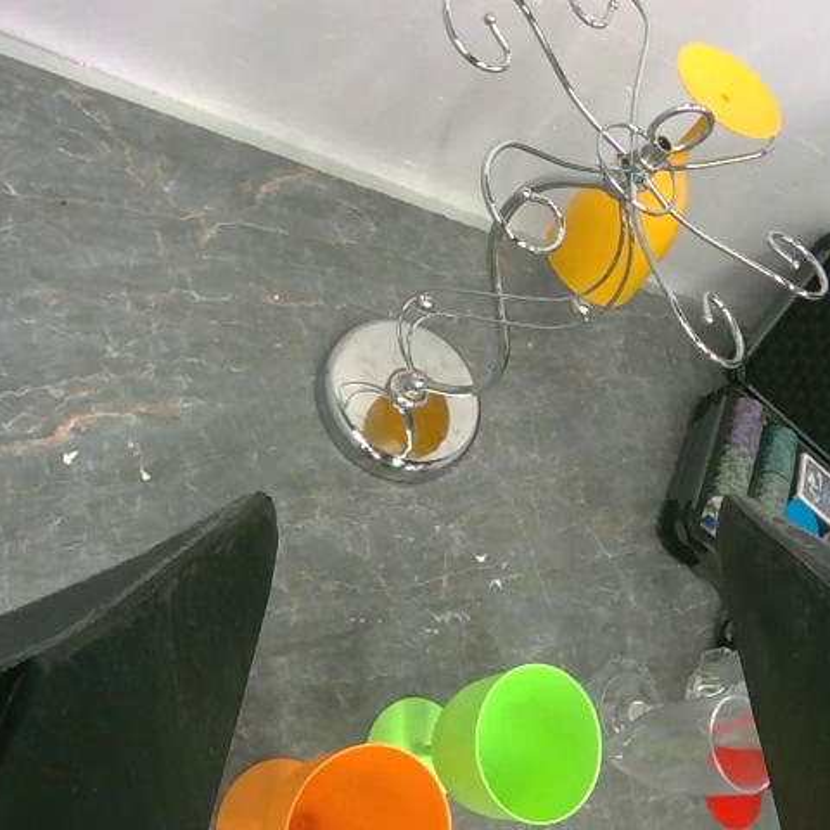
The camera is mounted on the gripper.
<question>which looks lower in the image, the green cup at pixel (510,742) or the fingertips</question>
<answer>the green cup at pixel (510,742)</answer>
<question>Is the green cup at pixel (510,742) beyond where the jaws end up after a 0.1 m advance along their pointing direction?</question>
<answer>no</answer>
